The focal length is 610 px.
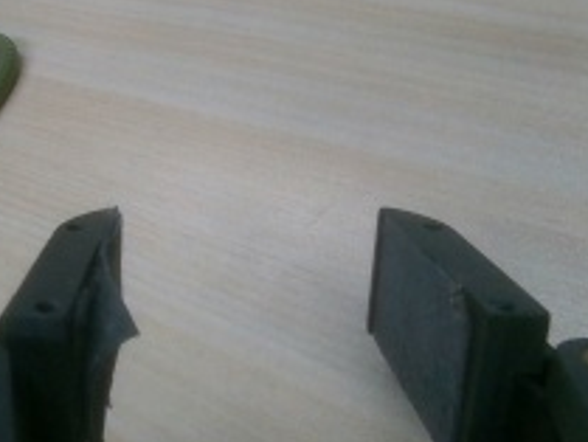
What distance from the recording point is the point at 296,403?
4.86 inches

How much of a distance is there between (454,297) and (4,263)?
128mm

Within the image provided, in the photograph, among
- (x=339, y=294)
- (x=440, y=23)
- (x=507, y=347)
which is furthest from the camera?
(x=440, y=23)

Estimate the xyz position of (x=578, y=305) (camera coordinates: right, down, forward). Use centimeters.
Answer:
(5.0, 1.5, 11.9)

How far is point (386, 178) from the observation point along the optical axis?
0.461 ft

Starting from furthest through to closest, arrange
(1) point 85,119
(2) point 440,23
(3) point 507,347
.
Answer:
(1) point 85,119 > (2) point 440,23 > (3) point 507,347

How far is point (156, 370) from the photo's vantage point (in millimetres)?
134

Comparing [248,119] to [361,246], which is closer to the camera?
[361,246]

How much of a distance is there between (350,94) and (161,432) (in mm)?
90

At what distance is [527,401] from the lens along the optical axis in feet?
0.25

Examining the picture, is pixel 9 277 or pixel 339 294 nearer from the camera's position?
pixel 339 294

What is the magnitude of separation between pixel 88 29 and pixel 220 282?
107 millimetres

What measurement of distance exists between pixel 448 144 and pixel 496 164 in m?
0.01

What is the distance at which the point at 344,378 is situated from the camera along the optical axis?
0.405 feet

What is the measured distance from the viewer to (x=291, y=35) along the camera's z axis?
0.17m

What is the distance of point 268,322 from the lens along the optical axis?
133 millimetres

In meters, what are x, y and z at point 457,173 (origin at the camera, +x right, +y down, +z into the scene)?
(0.034, -0.010, 0.137)

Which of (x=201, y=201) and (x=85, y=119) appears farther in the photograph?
(x=85, y=119)

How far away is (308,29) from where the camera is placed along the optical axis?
0.17 m

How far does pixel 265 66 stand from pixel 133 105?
40 mm

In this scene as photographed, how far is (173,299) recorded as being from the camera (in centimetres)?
14.1

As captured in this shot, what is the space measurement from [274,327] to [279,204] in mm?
30

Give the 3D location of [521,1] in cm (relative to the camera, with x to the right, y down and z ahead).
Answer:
(5.2, -5.1, 15.1)
